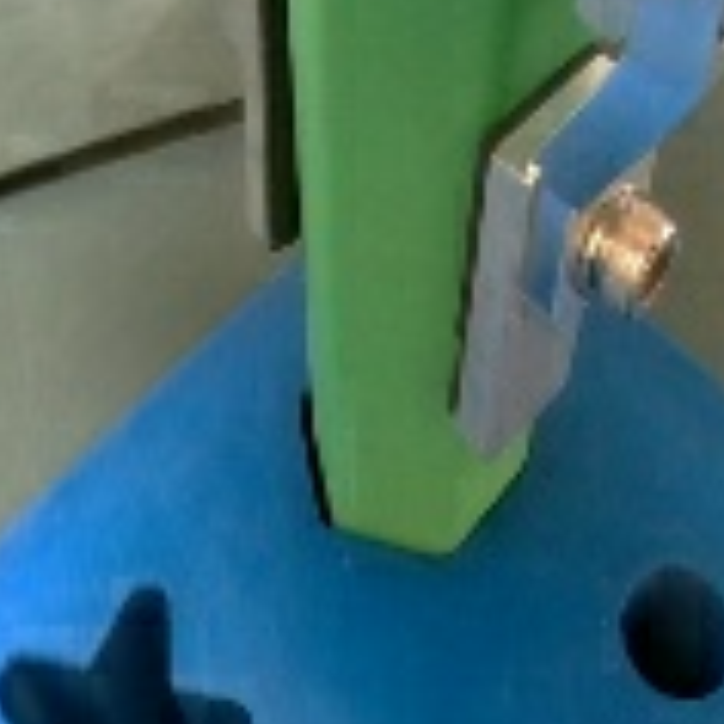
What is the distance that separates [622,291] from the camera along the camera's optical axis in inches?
4.45

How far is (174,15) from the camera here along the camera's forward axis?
0.288 metres

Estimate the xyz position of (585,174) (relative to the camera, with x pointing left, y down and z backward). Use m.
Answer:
(-0.025, -0.015, -0.110)

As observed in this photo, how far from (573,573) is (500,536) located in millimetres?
14

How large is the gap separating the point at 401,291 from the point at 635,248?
33mm

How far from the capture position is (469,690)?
0.519 feet

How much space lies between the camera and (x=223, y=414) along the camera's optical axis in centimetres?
19.0

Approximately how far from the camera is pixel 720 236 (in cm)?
26.5

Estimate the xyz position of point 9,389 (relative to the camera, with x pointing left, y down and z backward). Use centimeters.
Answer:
(9.4, 0.6, -25.5)

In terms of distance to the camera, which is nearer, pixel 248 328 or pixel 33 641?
pixel 33 641

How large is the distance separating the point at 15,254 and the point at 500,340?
196mm

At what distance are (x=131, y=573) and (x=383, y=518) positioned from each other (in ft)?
0.155

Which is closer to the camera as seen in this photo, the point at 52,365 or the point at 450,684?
the point at 450,684

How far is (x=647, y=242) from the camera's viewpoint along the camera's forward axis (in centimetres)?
11.2

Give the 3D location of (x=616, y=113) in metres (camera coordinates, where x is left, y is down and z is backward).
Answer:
(-0.027, -0.020, -0.106)

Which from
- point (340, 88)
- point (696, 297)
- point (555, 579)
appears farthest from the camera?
point (696, 297)

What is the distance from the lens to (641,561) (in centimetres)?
16.8

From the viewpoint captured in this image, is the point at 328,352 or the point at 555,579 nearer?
the point at 328,352

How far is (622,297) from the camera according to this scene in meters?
0.114

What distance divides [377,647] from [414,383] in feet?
0.132

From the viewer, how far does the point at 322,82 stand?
0.116 m

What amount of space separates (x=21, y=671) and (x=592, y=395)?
0.113 metres

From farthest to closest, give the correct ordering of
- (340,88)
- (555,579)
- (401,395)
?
(555,579)
(401,395)
(340,88)
